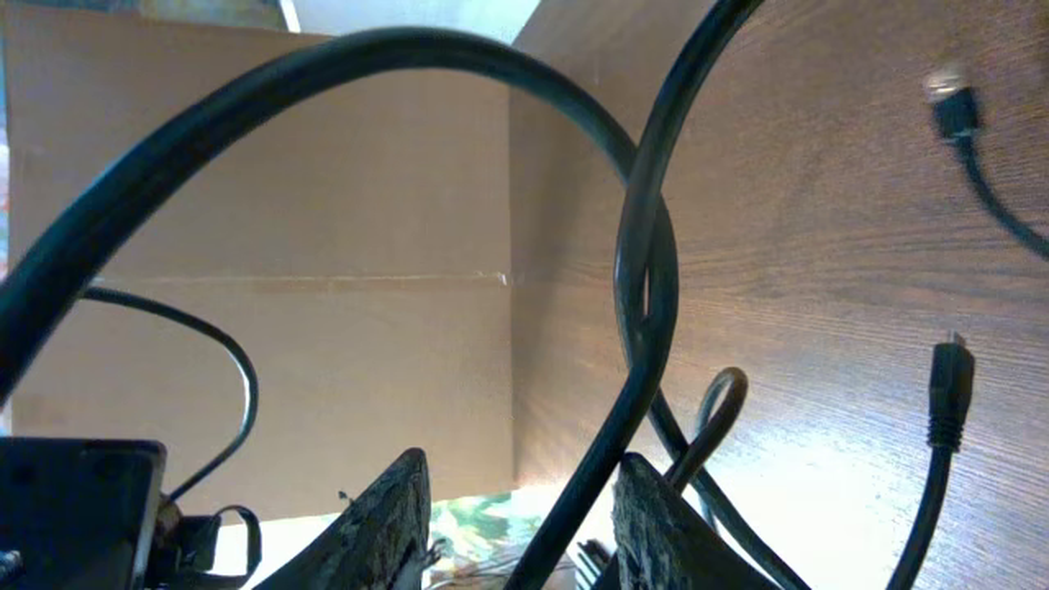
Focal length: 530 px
Along its longest axis, how long is the small plug at (953, 358)? In cm, please. Number only. -> 5
